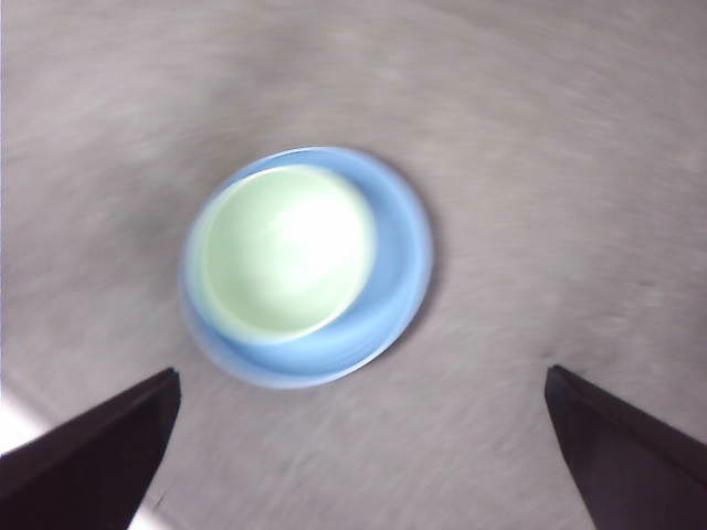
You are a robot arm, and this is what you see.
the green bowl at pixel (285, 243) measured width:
14.0 centimeters
